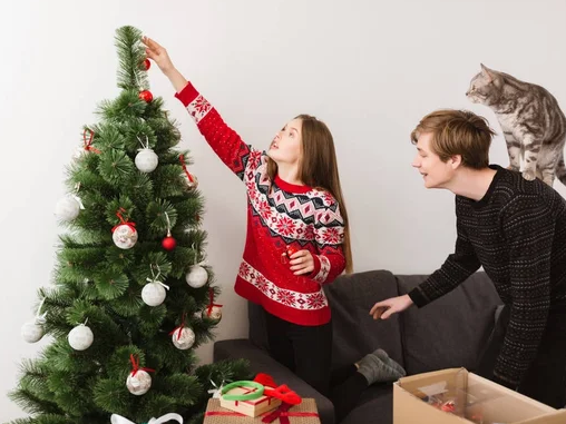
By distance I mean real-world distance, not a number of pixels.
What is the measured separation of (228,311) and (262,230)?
639 mm

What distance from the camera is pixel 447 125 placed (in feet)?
5.72

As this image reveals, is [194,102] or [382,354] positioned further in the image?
[382,354]

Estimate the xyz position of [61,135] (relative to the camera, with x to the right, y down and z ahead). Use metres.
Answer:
(-0.84, -0.29, 2.27)

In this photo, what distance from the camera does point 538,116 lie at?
3184 mm

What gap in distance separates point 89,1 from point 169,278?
1.15m

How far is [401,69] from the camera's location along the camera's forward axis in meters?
2.91

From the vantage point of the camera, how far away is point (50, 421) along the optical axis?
68.0 inches

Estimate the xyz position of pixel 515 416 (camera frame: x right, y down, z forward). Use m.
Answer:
(0.52, 0.46, 1.31)

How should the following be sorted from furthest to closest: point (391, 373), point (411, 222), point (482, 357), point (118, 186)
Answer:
point (411, 222) > point (391, 373) > point (482, 357) > point (118, 186)

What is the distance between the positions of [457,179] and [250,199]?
770mm

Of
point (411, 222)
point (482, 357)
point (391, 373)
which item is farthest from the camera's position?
point (411, 222)

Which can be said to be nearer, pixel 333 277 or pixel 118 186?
pixel 118 186

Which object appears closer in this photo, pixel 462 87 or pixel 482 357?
pixel 482 357

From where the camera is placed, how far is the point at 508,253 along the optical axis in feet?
5.73

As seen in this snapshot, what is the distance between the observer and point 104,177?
1699 mm

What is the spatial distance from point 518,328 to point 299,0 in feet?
5.64

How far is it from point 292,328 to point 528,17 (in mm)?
2186

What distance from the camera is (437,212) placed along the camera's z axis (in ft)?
10.1

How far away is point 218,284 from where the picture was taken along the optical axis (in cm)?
259

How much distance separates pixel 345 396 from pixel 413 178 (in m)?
1.20

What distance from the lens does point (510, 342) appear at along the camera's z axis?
5.37ft

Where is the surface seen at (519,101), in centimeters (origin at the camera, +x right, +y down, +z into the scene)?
(125, -58, 313)
